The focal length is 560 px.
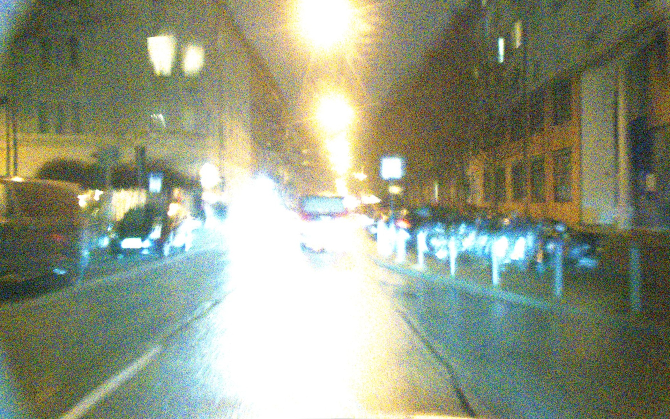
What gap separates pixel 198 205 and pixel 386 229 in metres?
19.3

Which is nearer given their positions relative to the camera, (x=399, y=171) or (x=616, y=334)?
(x=616, y=334)

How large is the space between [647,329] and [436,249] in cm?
795

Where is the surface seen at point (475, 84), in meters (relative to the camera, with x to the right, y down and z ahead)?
(6.20, -5.32, 25.81)

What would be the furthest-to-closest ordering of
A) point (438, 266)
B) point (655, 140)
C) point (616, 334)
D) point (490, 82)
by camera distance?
1. point (490, 82)
2. point (655, 140)
3. point (438, 266)
4. point (616, 334)

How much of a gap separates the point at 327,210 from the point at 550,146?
15.6 m

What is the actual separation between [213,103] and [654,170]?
28339mm

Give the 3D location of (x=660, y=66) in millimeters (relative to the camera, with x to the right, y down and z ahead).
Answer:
(11622, -4822, 20494)

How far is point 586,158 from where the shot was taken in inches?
1031

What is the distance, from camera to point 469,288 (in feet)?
35.4

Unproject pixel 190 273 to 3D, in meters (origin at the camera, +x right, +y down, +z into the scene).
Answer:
(-3.42, 1.45, 12.81)

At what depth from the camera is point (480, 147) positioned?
28935 mm

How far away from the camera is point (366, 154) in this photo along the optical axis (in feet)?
60.9

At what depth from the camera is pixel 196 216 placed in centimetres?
3450

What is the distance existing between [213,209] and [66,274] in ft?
79.9

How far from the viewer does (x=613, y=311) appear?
310 inches

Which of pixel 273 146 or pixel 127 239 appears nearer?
pixel 127 239

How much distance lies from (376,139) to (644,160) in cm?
1098

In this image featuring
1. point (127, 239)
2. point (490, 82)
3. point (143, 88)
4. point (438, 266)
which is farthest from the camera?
point (143, 88)

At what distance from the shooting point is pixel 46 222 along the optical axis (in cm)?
965

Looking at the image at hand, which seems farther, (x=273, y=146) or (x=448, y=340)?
(x=273, y=146)

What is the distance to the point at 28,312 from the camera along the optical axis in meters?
8.01

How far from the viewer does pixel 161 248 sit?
1656cm
